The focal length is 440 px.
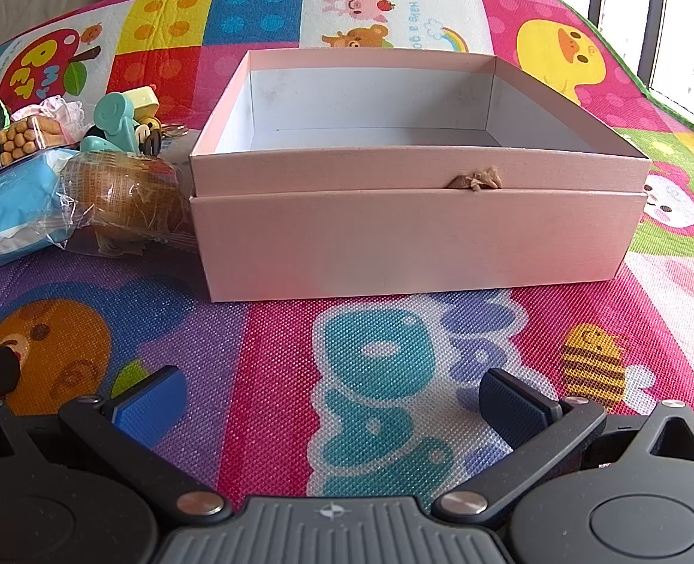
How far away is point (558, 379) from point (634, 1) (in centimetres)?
293.1

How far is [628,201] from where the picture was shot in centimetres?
16.6

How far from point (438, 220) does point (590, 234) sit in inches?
2.86

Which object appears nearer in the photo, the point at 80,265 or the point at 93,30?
the point at 80,265

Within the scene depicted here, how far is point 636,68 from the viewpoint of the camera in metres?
2.032

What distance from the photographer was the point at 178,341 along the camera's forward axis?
0.167 meters

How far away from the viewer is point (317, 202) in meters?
0.166

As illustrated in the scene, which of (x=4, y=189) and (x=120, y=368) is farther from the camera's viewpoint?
(x=4, y=189)

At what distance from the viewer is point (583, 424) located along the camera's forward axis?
0.074m

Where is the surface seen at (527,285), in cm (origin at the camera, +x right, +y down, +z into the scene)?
(8.2, 0.2, 19.3)

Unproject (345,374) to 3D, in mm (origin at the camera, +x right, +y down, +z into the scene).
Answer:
(0, 33, 159)

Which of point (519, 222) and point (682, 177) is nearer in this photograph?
point (519, 222)

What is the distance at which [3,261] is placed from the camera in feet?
0.607

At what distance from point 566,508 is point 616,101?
48.1 centimetres

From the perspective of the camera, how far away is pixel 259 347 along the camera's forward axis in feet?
0.548

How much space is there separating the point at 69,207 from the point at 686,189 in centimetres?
43.0

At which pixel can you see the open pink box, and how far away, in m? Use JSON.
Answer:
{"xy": [416, 245], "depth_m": 0.177}

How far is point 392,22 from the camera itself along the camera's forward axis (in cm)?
39.5
